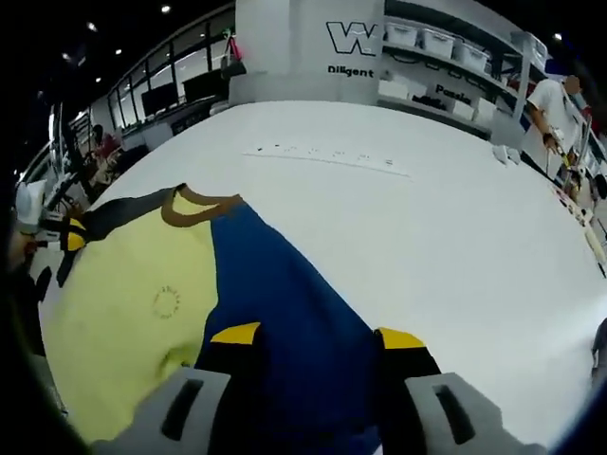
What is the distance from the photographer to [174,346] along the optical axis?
0.109m

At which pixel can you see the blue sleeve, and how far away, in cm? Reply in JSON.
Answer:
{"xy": [285, 303], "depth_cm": 13.9}

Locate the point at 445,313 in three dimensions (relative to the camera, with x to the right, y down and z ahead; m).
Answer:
(0.110, 0.064, 0.134)

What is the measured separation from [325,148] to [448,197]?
0.737 feet

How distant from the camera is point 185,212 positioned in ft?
0.701

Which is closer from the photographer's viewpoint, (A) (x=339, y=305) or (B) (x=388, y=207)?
(A) (x=339, y=305)

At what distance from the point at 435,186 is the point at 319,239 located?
0.211 m

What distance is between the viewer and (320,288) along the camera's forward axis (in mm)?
145

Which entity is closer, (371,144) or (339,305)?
(339,305)

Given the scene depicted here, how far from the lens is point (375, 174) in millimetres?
274

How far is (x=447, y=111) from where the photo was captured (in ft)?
4.315

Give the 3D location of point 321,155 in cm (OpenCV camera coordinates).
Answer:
(1.0, -13.7, 31.4)

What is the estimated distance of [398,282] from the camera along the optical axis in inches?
6.20

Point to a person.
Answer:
[555,104]

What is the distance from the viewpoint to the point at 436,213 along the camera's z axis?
21.7cm

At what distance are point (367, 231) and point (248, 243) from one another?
0.117 meters

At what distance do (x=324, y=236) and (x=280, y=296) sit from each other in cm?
7.6

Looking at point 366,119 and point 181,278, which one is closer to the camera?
point 181,278

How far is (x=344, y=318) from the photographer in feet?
0.408
